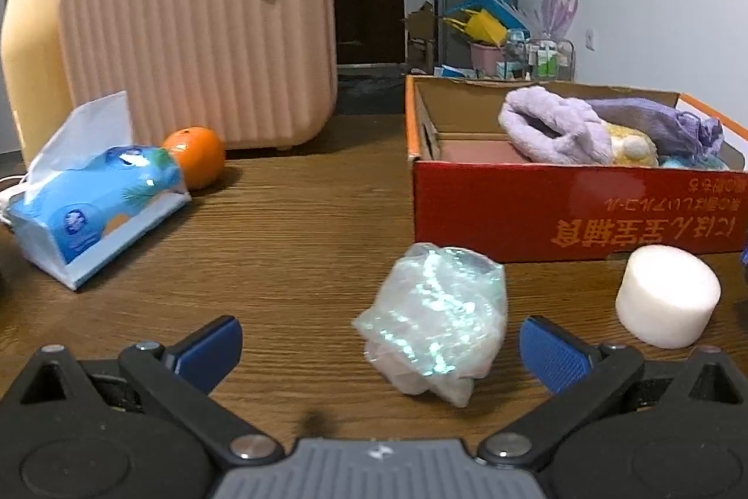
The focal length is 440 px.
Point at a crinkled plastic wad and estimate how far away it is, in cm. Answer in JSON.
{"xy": [434, 324], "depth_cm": 16.5}
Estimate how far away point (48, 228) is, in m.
0.23
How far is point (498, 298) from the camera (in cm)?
17.7
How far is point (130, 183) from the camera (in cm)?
29.3
